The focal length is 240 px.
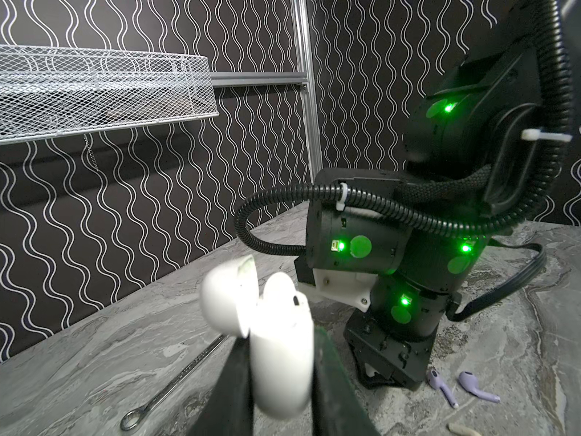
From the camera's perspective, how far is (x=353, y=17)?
2.213ft

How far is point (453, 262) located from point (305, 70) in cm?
82.8

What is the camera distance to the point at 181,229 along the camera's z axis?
615mm

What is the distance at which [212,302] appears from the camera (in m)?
0.076

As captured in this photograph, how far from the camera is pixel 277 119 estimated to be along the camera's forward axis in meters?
0.795

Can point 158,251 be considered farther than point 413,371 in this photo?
Yes

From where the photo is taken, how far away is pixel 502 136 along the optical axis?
0.128 meters

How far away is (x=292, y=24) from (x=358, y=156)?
46.5 centimetres

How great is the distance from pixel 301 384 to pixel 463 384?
28.6 centimetres

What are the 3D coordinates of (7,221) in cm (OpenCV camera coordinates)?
(-48.1, 0.5, 40.3)

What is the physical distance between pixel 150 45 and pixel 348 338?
25.55 inches

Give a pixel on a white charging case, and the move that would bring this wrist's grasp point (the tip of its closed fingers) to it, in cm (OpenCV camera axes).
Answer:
(278, 339), offset (-0.1, -1.3, -2.6)

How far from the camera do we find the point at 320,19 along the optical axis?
2.437 feet

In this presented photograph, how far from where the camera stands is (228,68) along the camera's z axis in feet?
2.122

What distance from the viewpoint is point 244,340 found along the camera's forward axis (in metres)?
0.079

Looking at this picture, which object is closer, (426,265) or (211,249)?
(426,265)

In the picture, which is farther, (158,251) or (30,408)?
(158,251)

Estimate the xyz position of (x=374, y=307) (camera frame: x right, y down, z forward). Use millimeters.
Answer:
(76, 75, 226)
